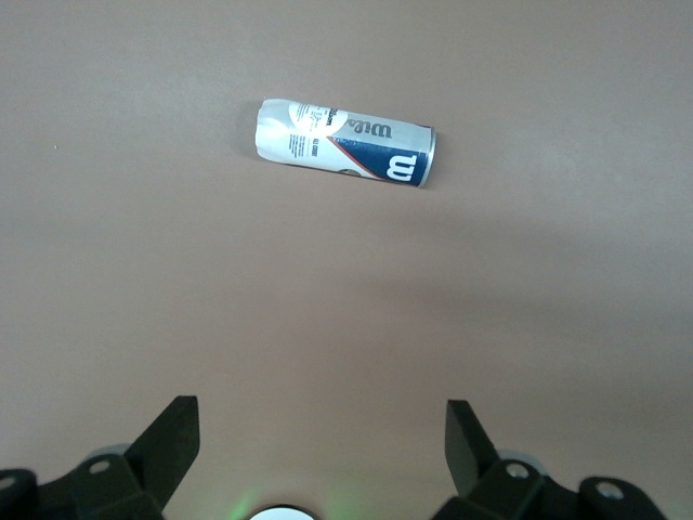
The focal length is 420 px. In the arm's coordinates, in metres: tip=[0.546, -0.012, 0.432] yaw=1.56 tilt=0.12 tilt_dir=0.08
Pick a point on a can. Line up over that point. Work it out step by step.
Can: pixel (332, 140)
Spot straight below the gripper: (338, 244)
Gap right in the picture: about -0.002 m
Gap up in the picture: about 0.134 m
Picture right, in the arm's axes = (cos(yaw), sin(yaw)) = (cos(1.56), sin(1.56)) = (0.011, 1.000)
Picture up, in the arm's axes = (-sin(yaw), cos(yaw)) = (-1.000, 0.011)
Move = gap right * picture right + gap up * picture up = -0.002 * (0.011, 1.000) + 0.134 * (-1.000, 0.011) = (-0.134, -0.001) m
New position = tip + move = (0.546, -0.012) + (-0.134, -0.001) = (0.412, -0.013) m
Length of the move = sqrt((-0.134)^2 + (-0.001)^2) = 0.134 m
Lined up to begin with (within 0.02 m)? 0.134 >= 0.02, so no
